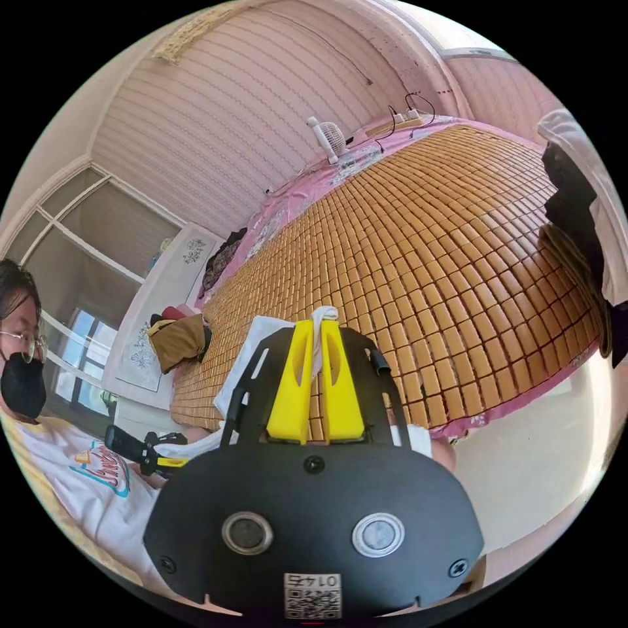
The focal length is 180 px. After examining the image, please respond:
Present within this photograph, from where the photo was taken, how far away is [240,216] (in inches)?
63.83

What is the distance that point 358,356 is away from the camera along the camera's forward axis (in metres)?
0.09

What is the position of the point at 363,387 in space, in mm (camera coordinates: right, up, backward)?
(22, -28, -72)

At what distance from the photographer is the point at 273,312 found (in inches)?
19.44

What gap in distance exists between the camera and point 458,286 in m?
0.20

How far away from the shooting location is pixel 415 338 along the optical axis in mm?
223

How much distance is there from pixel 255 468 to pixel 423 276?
299mm

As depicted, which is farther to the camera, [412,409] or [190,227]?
[190,227]

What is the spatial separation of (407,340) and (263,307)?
43.0 centimetres

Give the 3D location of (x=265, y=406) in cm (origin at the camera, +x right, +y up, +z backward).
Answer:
(-1.8, -3.3, -6.6)

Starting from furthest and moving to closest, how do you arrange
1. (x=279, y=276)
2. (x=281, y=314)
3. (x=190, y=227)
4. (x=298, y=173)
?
(x=190, y=227), (x=298, y=173), (x=279, y=276), (x=281, y=314)

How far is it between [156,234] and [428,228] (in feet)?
7.28

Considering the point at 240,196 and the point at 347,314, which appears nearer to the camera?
the point at 347,314

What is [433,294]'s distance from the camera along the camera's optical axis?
0.23 meters

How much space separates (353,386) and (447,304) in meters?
0.22

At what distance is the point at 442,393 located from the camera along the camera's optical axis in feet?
0.57

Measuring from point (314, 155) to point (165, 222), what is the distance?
65.38 inches

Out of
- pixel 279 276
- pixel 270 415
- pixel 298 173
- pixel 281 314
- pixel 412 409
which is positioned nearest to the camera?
pixel 270 415

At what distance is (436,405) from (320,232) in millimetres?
511

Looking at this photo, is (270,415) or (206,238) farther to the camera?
(206,238)

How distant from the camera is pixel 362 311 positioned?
29.8cm

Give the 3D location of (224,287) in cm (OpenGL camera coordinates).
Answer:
(-49.1, 18.8, -95.6)

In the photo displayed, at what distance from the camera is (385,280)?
0.29 meters
